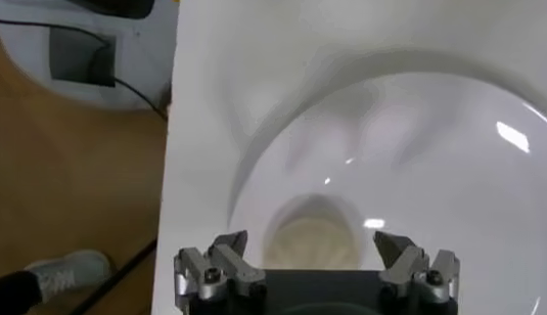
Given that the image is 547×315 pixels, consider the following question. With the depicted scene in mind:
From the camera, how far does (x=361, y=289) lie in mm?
146

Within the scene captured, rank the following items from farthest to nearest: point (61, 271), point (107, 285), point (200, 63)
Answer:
point (61, 271) > point (107, 285) > point (200, 63)

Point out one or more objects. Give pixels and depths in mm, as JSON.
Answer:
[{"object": "bun", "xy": [313, 230], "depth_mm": 282}, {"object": "plate", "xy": [456, 165], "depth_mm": 276}]

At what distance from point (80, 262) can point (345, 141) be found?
109.0cm

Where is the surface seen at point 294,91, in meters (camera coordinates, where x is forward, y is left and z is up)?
(0.292, -0.019, 0.057)

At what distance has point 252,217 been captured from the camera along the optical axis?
0.280 meters

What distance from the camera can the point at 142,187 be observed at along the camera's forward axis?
1.094 metres

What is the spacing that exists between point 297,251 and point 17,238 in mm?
1236

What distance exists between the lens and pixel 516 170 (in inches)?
10.59

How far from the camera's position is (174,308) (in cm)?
31.1

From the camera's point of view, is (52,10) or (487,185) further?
(52,10)

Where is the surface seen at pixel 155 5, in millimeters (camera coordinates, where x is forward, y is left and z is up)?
(802, 274, 356)

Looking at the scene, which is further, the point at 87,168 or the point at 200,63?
the point at 87,168

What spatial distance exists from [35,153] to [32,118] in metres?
0.114

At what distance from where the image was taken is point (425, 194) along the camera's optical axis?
0.281 m

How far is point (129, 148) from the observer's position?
1.085 meters

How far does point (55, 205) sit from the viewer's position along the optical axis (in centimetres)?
112.8

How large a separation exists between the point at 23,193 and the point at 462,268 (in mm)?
1297
